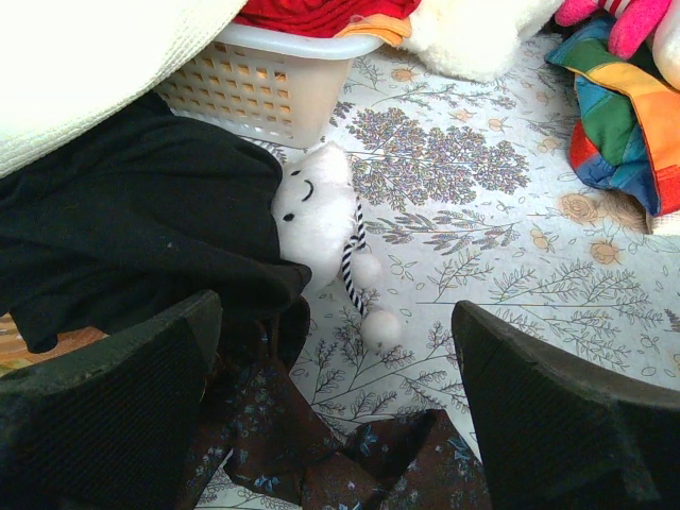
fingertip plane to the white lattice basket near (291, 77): 170 mm
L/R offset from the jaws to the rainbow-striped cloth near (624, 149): 213 mm right
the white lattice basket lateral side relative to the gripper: Left
